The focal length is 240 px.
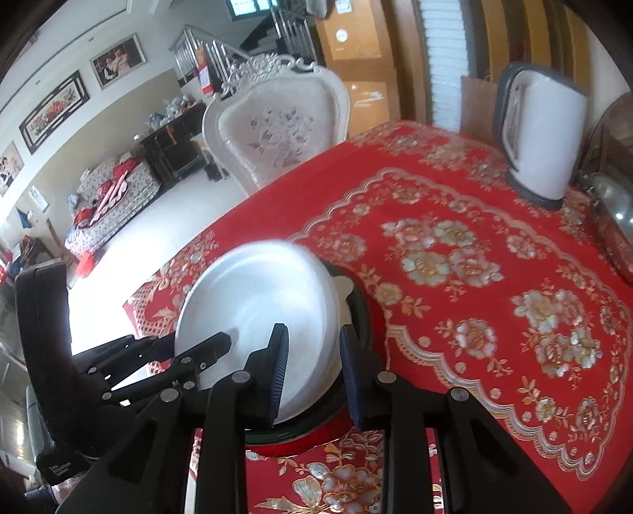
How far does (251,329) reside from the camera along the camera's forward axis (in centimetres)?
17.9

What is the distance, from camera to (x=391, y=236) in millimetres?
314

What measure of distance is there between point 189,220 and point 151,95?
251.4cm

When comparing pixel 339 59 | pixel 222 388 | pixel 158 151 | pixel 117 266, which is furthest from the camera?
pixel 158 151

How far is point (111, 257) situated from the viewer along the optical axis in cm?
206.9

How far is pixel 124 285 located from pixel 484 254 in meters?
2.381

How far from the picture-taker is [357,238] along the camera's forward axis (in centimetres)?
32.7

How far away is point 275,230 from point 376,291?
189 mm

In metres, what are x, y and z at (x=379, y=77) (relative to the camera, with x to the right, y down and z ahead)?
(0.281, -0.824, 0.788)

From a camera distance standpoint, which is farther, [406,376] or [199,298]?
[406,376]

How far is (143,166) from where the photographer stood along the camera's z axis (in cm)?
238.1

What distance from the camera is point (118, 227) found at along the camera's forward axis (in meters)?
2.369

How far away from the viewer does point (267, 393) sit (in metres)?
0.074

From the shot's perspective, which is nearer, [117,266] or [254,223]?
[254,223]

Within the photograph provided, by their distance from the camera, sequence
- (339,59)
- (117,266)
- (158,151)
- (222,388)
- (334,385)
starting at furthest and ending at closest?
1. (158,151)
2. (117,266)
3. (339,59)
4. (334,385)
5. (222,388)

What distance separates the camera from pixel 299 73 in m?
0.589

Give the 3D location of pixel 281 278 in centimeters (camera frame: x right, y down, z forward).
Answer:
(-2.3, 0.7, 17.5)

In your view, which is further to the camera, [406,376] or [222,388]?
[406,376]

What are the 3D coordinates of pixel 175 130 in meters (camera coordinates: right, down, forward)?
(-1.712, -1.703, 2.313)

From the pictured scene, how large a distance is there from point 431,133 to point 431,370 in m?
0.574

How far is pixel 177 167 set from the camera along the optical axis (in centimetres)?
258.7

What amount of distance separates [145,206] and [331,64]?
9.231 ft

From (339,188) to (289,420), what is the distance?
370mm
